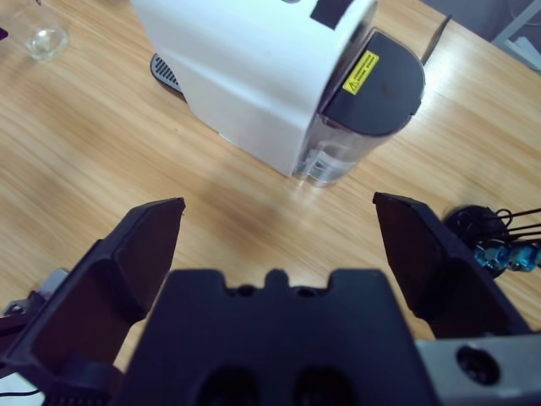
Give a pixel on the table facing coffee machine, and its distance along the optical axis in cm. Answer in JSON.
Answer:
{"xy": [254, 63], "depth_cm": 19.9}

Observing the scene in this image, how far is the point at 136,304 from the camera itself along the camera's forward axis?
0.283 ft

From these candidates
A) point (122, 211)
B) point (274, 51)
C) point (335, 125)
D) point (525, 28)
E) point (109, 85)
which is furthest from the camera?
point (525, 28)

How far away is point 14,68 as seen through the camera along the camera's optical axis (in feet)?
1.238

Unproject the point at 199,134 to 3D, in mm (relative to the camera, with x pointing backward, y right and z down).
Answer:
(-375, -117, -120)

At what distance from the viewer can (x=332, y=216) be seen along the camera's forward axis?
364mm

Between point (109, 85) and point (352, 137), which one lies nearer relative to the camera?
point (352, 137)

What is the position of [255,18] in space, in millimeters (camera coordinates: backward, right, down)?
(-175, -15, -137)

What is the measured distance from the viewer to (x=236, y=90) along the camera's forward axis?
0.244 metres

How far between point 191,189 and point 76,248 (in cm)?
16.9

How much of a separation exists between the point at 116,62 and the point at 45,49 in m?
0.123

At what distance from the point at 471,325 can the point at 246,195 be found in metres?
0.314

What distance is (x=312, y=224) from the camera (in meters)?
0.360

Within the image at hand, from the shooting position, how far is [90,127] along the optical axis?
1.203ft

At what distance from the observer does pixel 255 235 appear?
353 millimetres

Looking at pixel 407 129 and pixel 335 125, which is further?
pixel 407 129

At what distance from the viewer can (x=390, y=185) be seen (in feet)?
1.240

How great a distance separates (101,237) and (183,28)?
279 mm
